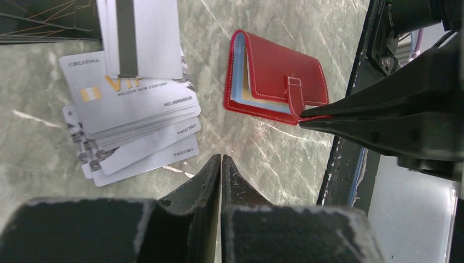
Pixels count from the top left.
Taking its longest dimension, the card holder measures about 4 inches.
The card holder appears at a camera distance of 9 inches.
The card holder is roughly 3 inches across.
